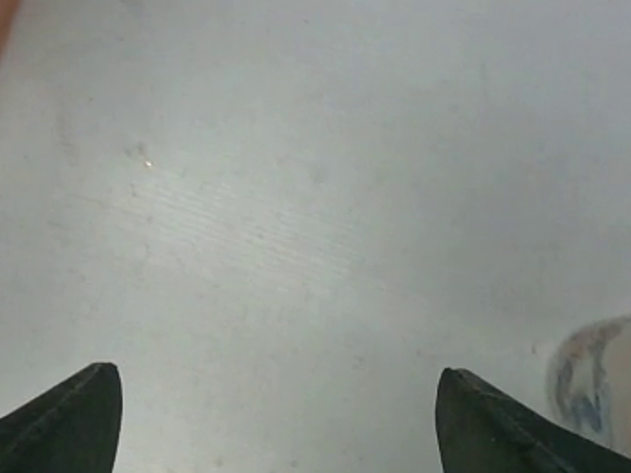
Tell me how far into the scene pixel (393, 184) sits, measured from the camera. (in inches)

Roughly 16.1 in.

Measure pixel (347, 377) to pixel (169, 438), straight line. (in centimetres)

Just about 10.9 cm.

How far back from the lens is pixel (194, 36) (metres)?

It's about 0.421 m away.

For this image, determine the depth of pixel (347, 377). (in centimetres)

Roughly 39.8 cm.

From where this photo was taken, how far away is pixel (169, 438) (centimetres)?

Pixel (169, 438) sits about 39.7 cm away.

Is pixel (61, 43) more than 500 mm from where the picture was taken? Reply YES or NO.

NO

